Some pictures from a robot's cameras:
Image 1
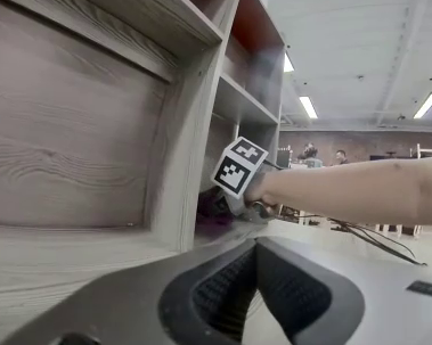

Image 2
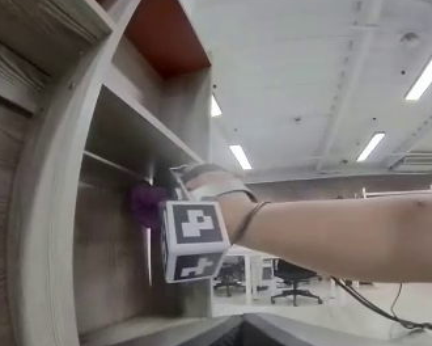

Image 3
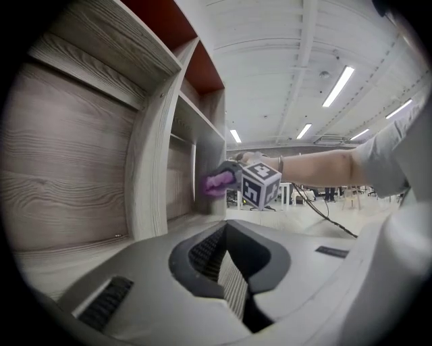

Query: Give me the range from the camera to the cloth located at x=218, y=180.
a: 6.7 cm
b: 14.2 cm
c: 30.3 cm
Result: c
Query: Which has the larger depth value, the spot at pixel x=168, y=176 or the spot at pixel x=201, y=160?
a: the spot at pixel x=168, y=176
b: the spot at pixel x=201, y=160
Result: b
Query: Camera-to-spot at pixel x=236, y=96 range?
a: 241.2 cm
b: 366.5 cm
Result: a
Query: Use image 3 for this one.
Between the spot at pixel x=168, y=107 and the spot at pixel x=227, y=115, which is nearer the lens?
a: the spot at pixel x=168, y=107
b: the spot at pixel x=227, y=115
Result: a
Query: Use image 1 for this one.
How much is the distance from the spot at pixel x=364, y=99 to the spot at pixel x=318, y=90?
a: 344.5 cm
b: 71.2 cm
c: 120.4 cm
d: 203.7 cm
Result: c
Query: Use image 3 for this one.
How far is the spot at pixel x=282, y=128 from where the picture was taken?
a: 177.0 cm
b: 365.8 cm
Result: b
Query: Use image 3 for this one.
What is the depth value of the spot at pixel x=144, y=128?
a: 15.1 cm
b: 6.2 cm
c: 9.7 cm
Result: a
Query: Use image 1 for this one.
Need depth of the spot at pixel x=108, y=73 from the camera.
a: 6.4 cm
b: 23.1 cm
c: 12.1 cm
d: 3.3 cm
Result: b
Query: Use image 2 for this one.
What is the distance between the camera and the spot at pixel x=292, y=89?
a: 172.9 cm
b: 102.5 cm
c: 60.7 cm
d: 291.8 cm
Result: d
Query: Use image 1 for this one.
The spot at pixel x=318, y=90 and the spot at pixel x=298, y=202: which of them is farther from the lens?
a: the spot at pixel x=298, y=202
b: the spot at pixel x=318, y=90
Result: b
